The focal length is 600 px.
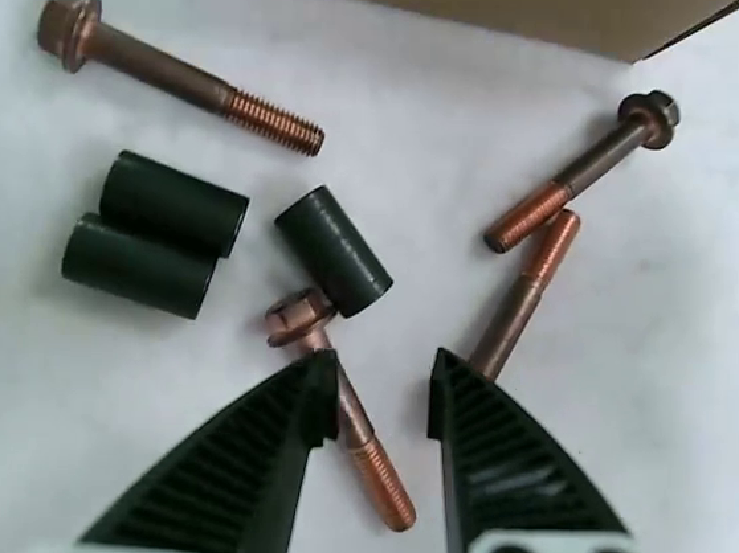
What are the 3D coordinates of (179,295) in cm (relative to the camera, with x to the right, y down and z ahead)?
(-4.8, 0.5, 15.2)

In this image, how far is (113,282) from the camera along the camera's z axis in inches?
5.87

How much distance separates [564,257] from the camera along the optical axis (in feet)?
0.647

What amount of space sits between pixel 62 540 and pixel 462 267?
134mm

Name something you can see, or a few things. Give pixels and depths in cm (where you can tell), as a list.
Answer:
- copper bolt [342, 416]
- black sleeve [333, 249]: 16.3 cm

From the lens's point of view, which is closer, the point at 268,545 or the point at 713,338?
the point at 268,545

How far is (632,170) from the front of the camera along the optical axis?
0.206m

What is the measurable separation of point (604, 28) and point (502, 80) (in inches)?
1.29

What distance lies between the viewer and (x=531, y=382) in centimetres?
19.1

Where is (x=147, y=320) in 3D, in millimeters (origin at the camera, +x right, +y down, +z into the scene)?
(-61, 12, 164)

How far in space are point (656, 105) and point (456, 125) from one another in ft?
0.208

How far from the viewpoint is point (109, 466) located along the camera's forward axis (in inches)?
6.24

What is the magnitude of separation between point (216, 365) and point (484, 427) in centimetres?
8.9

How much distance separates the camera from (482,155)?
19.2 cm

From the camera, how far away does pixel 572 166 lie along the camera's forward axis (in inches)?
7.55

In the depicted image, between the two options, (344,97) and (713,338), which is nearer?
(344,97)

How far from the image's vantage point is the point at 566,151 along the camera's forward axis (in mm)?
200

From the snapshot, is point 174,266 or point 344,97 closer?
point 174,266
